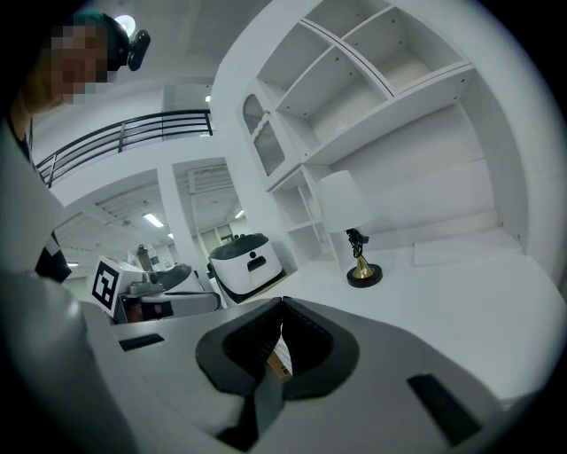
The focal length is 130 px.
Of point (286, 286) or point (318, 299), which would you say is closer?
point (318, 299)

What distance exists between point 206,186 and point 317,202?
2.836m

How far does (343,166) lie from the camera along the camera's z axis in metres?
0.634

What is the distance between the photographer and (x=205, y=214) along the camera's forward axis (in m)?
3.754

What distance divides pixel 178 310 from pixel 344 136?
602 millimetres

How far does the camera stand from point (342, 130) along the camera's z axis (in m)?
0.363

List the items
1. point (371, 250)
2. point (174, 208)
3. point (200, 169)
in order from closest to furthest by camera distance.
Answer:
point (371, 250), point (174, 208), point (200, 169)

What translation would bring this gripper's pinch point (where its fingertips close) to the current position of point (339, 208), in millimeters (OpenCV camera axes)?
(172, -113, 272)

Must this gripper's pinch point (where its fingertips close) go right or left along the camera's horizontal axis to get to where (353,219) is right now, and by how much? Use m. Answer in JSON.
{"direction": "right", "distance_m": 0.206}

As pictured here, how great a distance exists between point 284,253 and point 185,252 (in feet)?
3.655

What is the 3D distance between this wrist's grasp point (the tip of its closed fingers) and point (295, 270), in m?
1.194

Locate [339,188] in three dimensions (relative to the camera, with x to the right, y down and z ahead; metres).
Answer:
(0.163, -0.119, 0.367)

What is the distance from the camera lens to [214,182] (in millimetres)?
2565

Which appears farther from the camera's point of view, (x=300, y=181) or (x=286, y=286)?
(x=300, y=181)

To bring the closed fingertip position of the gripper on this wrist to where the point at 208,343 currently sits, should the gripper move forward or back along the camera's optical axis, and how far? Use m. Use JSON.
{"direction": "back", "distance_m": 0.060}

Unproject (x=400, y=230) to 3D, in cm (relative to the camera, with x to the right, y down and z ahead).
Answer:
(53.9, 1.0, 50.4)

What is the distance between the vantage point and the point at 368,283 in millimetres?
385

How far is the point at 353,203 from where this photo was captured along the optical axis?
0.360m

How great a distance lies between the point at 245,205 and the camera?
65.62 inches

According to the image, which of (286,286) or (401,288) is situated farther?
(286,286)

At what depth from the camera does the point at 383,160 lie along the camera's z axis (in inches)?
19.03

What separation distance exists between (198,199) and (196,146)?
1602mm

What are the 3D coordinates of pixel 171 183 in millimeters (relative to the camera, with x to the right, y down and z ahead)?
(-1394, -567, 1325)

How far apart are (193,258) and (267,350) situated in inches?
64.09

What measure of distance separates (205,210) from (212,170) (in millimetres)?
1930

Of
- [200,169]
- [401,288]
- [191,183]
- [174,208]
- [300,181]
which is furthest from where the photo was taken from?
[191,183]

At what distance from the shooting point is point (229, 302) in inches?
39.71
